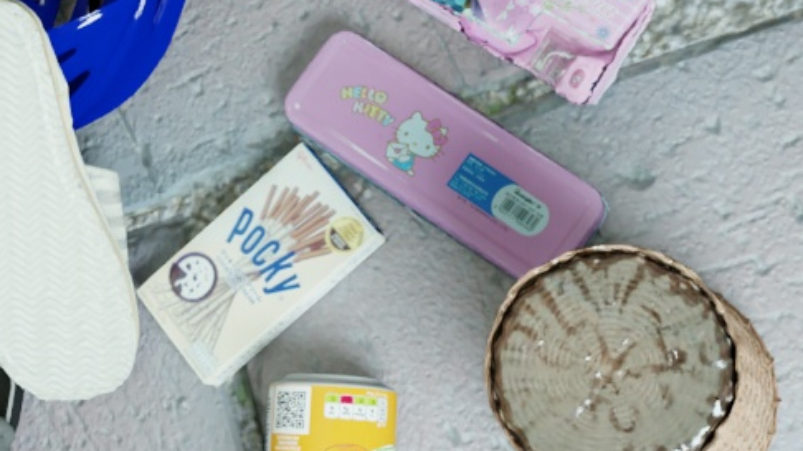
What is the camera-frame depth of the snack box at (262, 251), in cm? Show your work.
Edge pixels: (172, 344), (346, 191)
Real span across the line of sight ≈ 15.0 cm
Span in the image = √((346 - 172)² + (344 - 191)²) = 232 px
Focal length ≈ 1520 px
Distance from the camera = focal length × real span / span in the image = 1520 × 15.0 / 232 = 98.3 cm
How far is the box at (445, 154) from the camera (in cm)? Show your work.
Edge pixels: (306, 68), (578, 248)
Real span across the line of sight ≈ 20.6 cm
Span in the image = √((578 - 306)² + (248 - 68)²) = 326 px
Distance from the camera = focal length × real span / span in the image = 1520 × 20.6 / 326 = 96.0 cm
